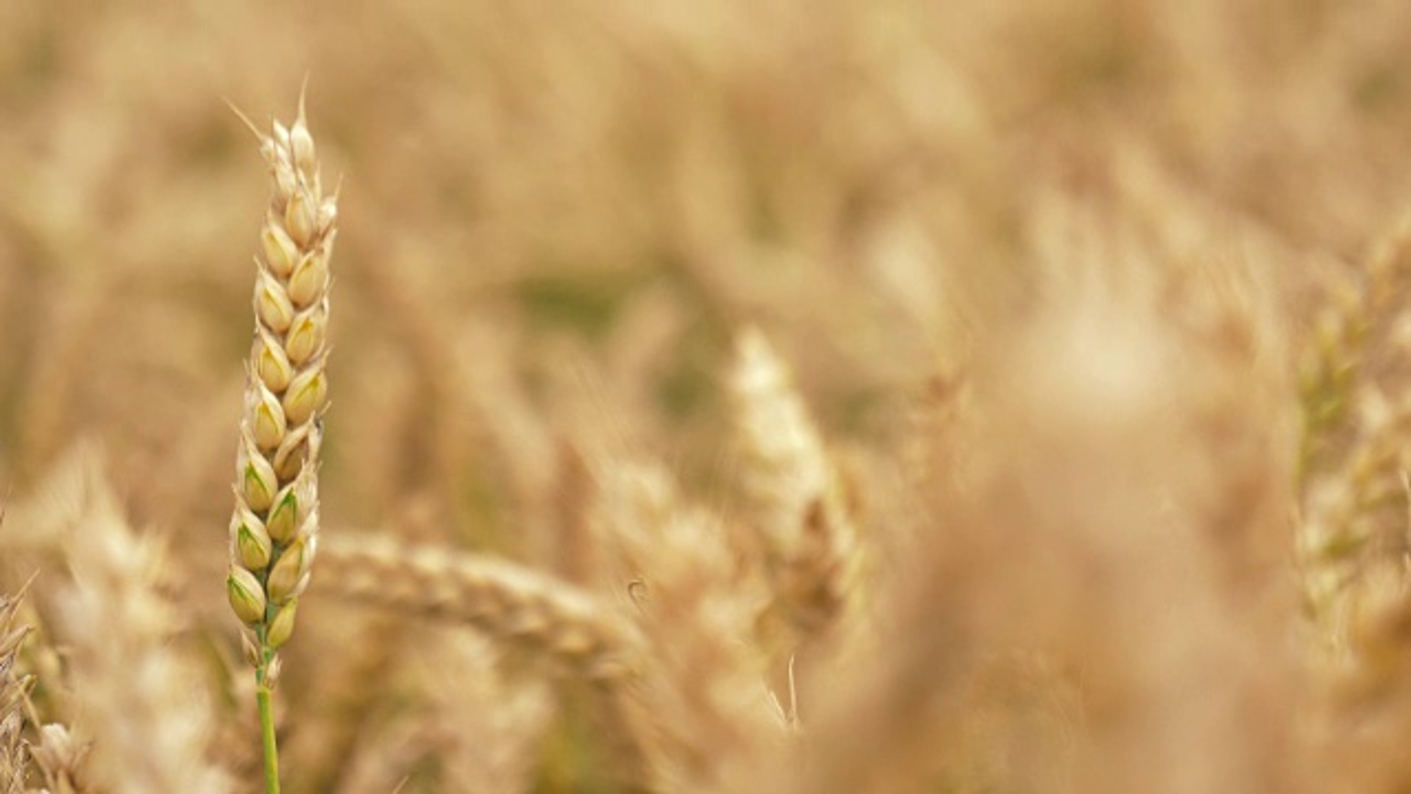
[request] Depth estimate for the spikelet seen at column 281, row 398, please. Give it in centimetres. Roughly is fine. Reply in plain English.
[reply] I'd say 37 centimetres.
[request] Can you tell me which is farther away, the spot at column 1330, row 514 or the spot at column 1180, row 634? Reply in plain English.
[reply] My answer is the spot at column 1330, row 514.
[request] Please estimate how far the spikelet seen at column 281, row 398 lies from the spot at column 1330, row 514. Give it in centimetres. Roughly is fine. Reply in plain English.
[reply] Around 18 centimetres.
